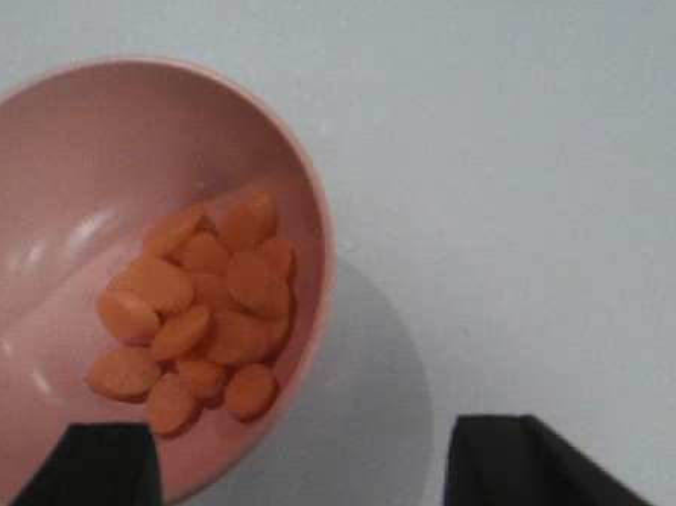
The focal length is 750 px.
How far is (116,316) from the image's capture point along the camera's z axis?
24.2 centimetres

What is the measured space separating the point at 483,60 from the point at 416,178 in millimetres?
52

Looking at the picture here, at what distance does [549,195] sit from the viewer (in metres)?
0.263

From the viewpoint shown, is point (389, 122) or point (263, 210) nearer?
point (263, 210)

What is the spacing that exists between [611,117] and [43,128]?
0.628ft

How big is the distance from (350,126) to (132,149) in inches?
3.13

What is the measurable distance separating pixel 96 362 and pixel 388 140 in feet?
0.420

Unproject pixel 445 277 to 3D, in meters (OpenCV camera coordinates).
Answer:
(0.036, 0.008, 0.257)

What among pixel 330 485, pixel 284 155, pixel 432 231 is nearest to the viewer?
pixel 284 155

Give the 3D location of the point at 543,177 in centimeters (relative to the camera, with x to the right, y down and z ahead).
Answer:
(7.0, -2.6, 26.5)

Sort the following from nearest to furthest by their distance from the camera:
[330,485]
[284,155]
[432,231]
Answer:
1. [284,155]
2. [330,485]
3. [432,231]

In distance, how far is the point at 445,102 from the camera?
0.906 feet

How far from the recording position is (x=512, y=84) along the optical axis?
0.276m

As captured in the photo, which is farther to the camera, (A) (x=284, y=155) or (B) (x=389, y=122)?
(B) (x=389, y=122)

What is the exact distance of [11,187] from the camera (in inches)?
9.36

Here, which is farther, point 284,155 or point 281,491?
point 281,491

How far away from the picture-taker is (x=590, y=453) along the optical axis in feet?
0.776

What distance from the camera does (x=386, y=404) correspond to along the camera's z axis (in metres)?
0.247

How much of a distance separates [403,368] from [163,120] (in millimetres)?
113

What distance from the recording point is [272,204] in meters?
0.235

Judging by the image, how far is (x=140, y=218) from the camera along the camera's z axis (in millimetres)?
259

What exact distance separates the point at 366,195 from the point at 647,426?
116mm

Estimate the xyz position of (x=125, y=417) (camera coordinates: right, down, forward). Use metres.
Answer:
(-0.070, 0.054, 0.240)
